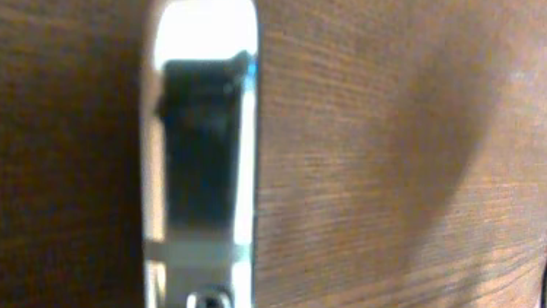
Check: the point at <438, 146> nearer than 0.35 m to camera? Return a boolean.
true

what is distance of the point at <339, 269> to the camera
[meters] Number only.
0.153

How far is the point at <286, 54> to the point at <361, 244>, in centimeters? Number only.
7.4

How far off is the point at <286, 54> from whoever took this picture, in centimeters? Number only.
11.8

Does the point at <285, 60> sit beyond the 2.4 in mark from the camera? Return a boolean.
true

